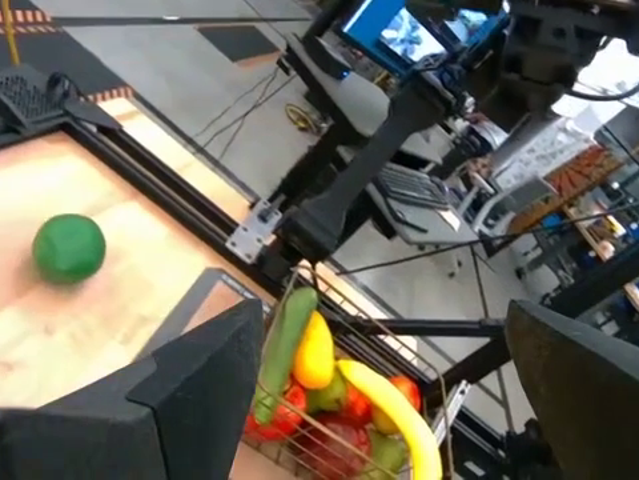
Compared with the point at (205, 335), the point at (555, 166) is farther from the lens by 4.619 m.
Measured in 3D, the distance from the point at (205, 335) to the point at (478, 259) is 4.887 m.
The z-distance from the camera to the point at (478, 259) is 4.635 m.
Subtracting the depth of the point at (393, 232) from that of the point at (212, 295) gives -0.508 m.
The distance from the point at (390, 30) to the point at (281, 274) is 0.913 m.
